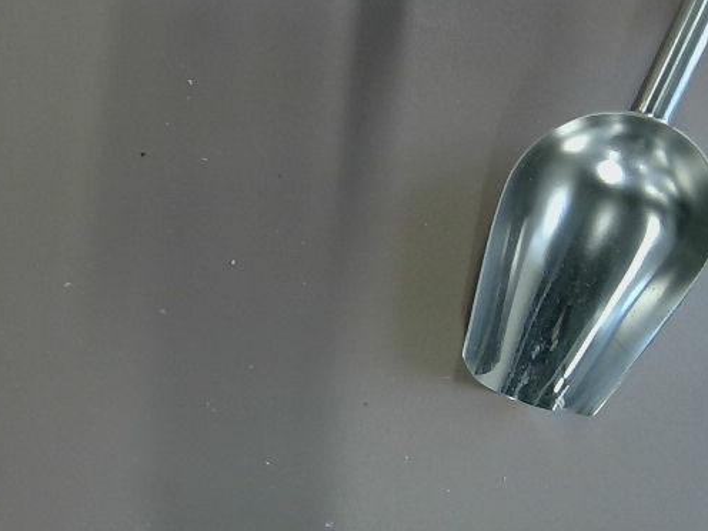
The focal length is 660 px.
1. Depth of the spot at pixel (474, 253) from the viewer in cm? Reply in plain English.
The spot at pixel (474, 253) sits about 33.5 cm away.
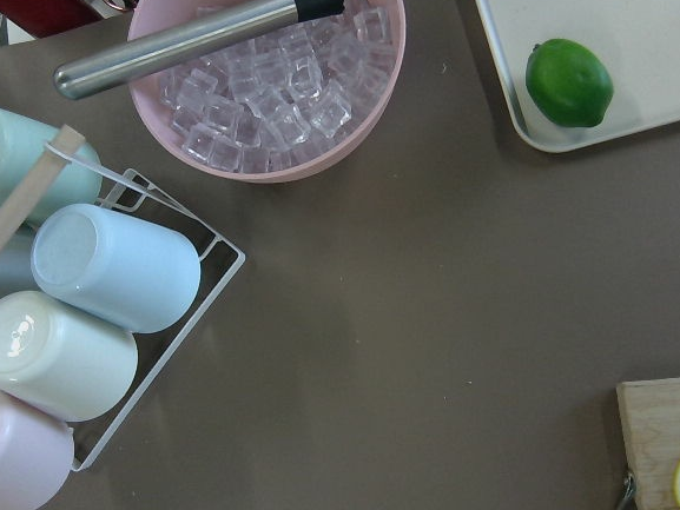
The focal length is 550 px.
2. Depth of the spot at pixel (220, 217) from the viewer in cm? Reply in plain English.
The spot at pixel (220, 217) sits about 46.9 cm away.
